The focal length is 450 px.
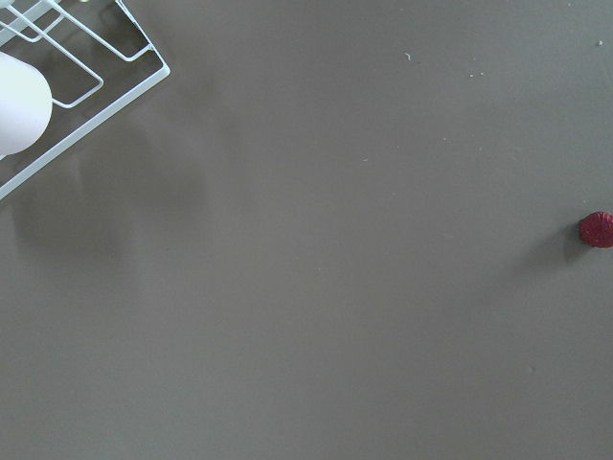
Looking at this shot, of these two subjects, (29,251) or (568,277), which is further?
(29,251)

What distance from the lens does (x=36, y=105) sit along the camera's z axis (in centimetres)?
33.1

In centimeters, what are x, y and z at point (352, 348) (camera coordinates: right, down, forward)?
(4.1, 10.4, 39.9)

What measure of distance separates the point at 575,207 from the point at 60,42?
0.51 metres

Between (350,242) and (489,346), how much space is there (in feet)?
0.50

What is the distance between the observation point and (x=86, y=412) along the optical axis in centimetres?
40.7

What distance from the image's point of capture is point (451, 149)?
1.333ft

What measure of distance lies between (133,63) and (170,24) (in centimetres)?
5.2

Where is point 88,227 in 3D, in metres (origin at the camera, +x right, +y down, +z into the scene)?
(-0.205, -0.005, 0.419)

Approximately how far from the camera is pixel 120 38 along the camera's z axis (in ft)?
1.40

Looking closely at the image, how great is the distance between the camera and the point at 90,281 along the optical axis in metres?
0.41

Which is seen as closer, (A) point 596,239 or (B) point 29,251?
(A) point 596,239

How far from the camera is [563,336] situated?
39.0cm

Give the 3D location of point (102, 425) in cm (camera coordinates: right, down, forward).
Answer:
(-18.7, 17.6, 40.6)

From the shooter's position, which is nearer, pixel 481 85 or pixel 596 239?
pixel 596 239

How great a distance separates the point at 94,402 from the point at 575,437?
42.9 centimetres

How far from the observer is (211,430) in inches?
15.76

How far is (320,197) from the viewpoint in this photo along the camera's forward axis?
409 mm

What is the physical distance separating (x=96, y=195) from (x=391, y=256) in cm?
28.1

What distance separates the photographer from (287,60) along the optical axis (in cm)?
42.0

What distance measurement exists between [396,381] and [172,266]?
0.23 m
